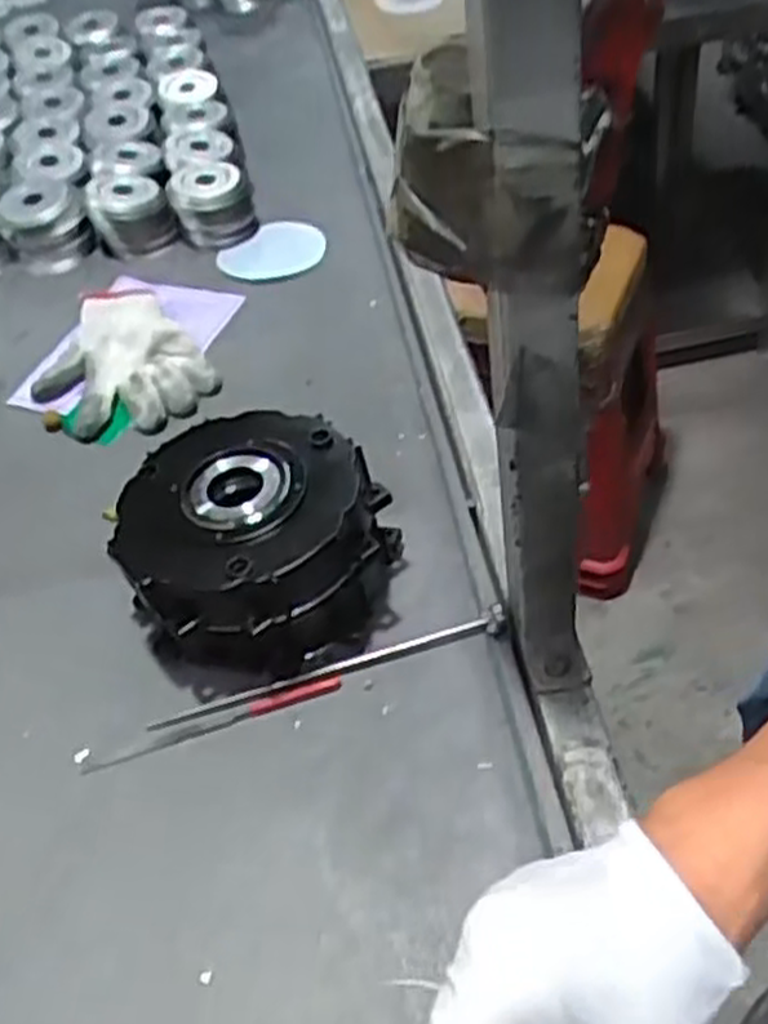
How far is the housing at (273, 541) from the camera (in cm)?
69.5
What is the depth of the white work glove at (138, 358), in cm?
91.2
